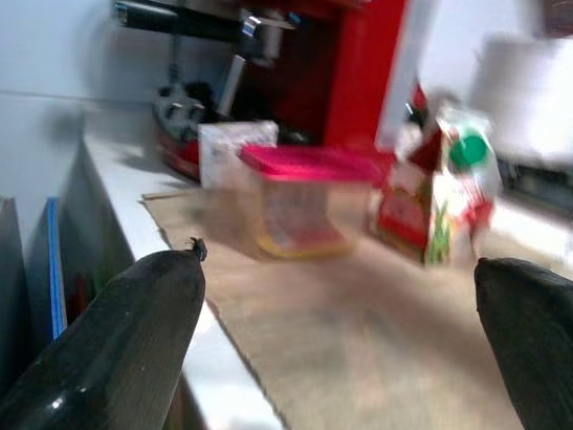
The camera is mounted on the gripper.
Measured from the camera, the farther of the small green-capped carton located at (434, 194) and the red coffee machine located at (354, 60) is the red coffee machine.
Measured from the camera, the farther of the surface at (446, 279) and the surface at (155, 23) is the surface at (155, 23).
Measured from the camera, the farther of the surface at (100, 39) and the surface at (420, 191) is the surface at (100, 39).
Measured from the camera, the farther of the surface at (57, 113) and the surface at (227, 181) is the surface at (57, 113).
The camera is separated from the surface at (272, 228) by 27.5 cm.
